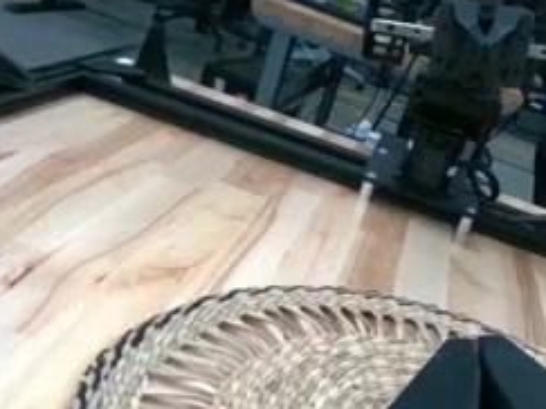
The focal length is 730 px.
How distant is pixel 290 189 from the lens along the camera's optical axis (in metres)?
0.71

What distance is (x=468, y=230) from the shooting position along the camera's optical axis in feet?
2.42

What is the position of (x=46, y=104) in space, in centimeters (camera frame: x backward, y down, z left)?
(-74.2, -9.2, 20.7)

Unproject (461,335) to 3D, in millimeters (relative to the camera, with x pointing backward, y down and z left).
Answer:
(-511, 96, -137)

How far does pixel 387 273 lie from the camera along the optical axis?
0.59m

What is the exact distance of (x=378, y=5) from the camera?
58.2 centimetres

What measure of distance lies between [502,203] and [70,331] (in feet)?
1.76

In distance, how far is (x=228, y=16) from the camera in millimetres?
4859

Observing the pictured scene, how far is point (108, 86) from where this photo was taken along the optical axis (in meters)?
0.81

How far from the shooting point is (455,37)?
1.779 ft

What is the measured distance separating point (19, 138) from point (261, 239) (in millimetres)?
219

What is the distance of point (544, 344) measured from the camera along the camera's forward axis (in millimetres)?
541

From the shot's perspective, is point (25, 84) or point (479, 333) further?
point (25, 84)

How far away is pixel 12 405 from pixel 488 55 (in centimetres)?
37.8

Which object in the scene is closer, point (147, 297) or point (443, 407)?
point (443, 407)

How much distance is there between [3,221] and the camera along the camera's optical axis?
509mm

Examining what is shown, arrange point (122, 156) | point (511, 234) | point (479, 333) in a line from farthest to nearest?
point (511, 234)
point (122, 156)
point (479, 333)

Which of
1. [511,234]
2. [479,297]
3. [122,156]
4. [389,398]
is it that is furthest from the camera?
[511,234]

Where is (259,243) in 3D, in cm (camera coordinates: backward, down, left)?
(-57.7, 3.1, 0.8)

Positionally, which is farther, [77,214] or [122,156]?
[122,156]

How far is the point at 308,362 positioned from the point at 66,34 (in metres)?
4.07

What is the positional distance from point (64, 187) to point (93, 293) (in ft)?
0.50

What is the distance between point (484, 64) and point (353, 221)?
213mm
